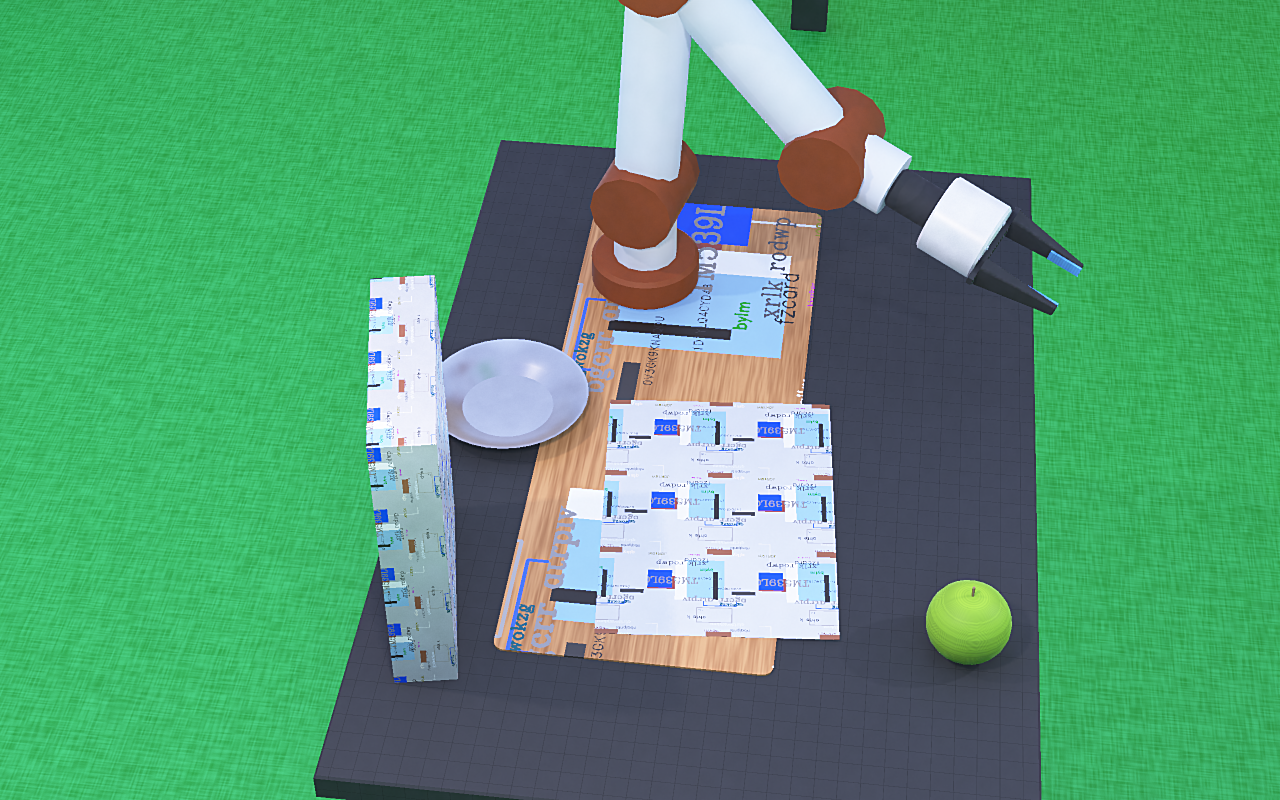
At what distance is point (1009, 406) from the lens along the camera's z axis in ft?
6.745

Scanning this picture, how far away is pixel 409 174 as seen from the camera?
3.901 metres

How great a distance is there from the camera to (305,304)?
3629 millimetres

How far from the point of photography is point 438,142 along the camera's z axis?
13.037 ft

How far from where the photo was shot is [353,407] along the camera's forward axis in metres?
3.440

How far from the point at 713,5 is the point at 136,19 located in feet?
8.572

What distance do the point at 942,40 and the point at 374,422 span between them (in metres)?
2.802

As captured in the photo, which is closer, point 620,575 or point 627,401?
point 620,575

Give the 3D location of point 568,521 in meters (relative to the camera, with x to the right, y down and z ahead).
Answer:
(-0.065, 0.110, 1.940)

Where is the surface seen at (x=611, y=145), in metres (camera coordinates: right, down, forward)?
(-0.053, -0.470, 3.966)

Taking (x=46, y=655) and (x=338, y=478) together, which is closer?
(x=46, y=655)

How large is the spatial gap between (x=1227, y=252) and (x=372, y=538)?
1.580 metres

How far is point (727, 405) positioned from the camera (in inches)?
80.87

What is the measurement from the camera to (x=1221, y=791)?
287.8 cm

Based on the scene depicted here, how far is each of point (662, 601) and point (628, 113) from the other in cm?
47.6

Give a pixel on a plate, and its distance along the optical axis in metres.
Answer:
(512, 393), 2.061 metres

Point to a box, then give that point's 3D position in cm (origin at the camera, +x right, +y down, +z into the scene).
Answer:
[412, 477], at (-17.4, 5.9, 164.3)

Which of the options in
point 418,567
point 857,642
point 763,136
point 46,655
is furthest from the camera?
point 763,136

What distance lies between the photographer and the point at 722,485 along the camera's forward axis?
1974 millimetres
